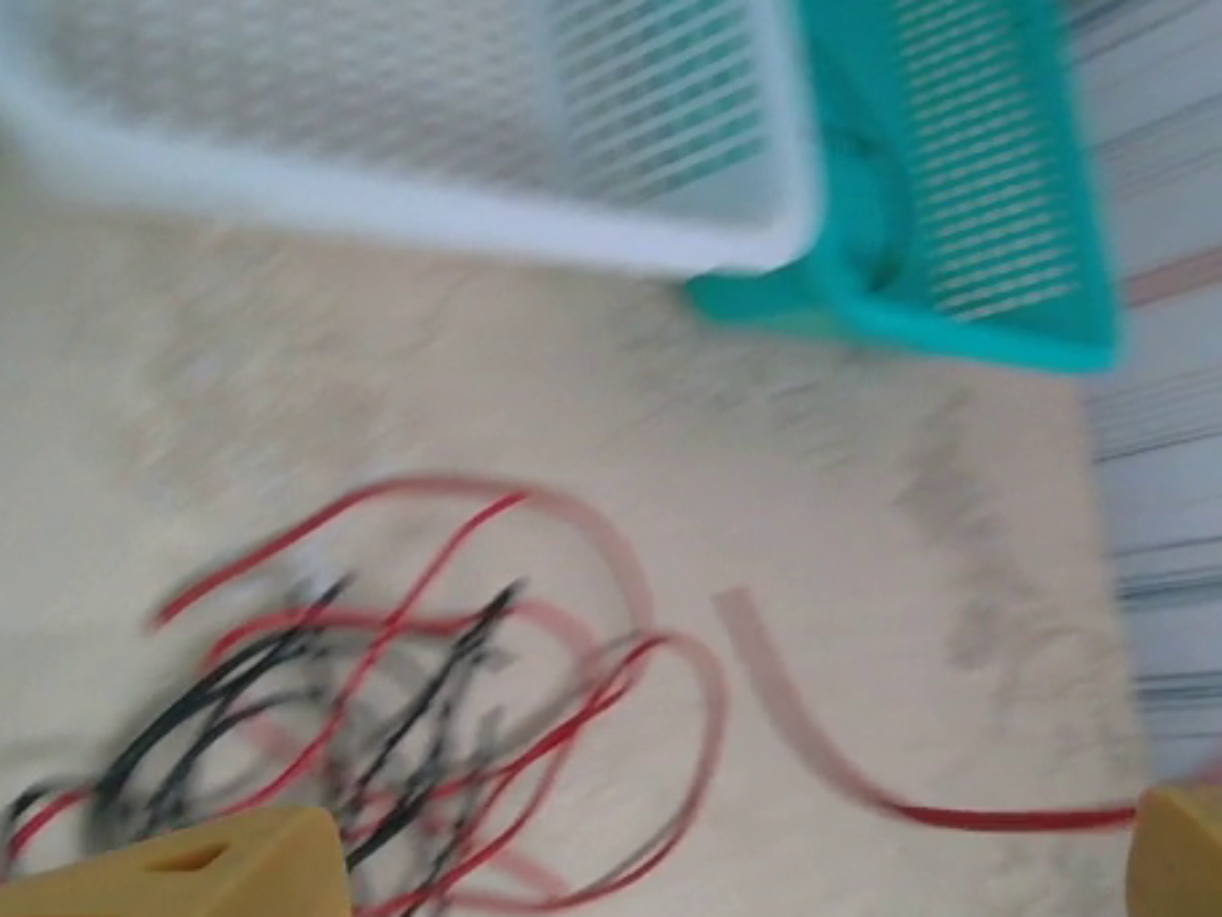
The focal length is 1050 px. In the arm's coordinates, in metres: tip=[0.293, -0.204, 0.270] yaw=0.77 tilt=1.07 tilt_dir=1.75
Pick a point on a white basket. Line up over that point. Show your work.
White basket: at (505, 36)
Where the gripper would land: (8, 839)
Offset right in the image ≈ 0.106 m
Offset up in the image ≈ 0.309 m
Image right, in the arm's axes = (cos(yaw), sin(yaw)) = (cos(0.77), sin(0.77)) = (0.718, 0.696)
Image up, in the arm's axes = (-sin(yaw), cos(yaw)) = (-0.696, 0.718)
Move = offset right × image right + offset up × image up = 0.106 × (0.718, 0.696) + 0.309 × (-0.696, 0.718) = (-0.139, 0.296) m
Goal = tip + move = (0.293, -0.204) + (-0.139, 0.296) = (0.154, 0.092) m
Distance to move = √((-0.139)² + 0.296²) = 0.327 m
Already lined up (within 0.02 m)? 0.327 ≥ 0.02, so no
